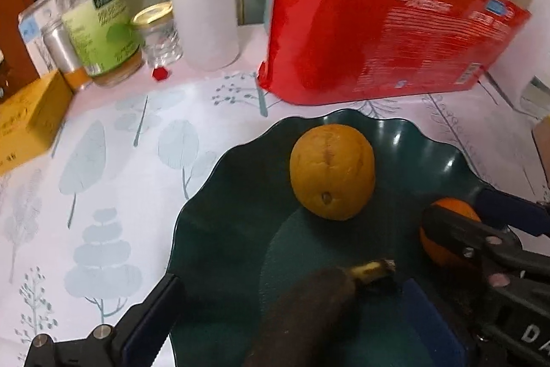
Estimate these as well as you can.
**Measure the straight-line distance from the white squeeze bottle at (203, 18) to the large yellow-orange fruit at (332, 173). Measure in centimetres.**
About 18.9 cm.

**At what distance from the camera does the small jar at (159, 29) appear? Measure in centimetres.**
About 19.9 cm.

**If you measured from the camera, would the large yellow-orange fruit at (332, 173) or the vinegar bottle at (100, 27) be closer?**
The large yellow-orange fruit.

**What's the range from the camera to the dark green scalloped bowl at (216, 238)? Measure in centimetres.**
About 14.3 cm.

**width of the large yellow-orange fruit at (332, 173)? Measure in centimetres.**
About 4.8 cm.

